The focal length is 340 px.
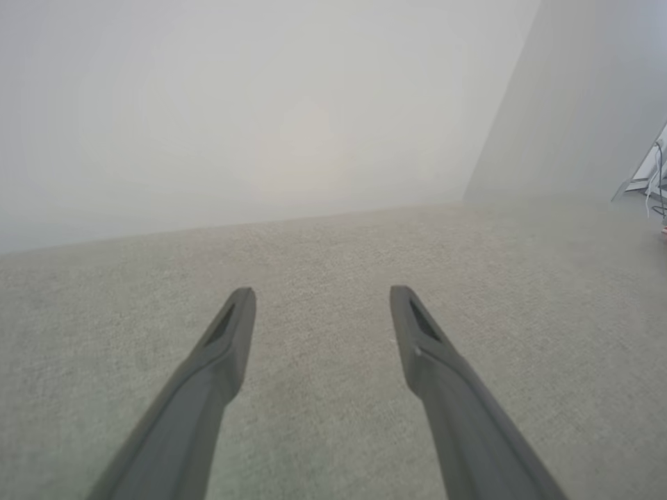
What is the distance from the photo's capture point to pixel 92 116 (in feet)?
1.194

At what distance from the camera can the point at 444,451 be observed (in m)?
0.066

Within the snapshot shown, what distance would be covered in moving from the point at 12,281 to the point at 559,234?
1.654ft

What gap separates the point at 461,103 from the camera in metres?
0.610

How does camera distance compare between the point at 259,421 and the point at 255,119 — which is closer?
the point at 259,421

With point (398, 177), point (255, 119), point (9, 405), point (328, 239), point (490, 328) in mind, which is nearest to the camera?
point (9, 405)

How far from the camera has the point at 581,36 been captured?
0.660m

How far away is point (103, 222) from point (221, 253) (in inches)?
10.51

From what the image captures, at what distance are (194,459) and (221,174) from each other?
455mm

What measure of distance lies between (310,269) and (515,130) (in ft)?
2.214

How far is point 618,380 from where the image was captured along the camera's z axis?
0.213 meters

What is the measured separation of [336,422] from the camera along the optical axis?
0.166 metres

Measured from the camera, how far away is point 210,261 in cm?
26.2

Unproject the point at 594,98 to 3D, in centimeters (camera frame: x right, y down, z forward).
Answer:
(63.0, -36.7, 79.9)

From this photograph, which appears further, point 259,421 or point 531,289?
point 531,289

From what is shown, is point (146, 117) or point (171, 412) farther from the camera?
point (146, 117)

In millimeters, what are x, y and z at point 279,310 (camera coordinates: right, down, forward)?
(-35, 39, 223)

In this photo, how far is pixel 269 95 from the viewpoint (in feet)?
1.453

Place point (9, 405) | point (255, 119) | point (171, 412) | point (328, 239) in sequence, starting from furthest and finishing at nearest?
point (255, 119) > point (328, 239) > point (9, 405) > point (171, 412)

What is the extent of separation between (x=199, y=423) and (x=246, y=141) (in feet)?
1.468

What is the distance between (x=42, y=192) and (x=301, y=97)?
0.341m

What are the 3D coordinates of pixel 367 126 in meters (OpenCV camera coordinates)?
(0.055, -0.200, 0.542)

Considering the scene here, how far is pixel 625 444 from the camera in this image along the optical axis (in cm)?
17.9
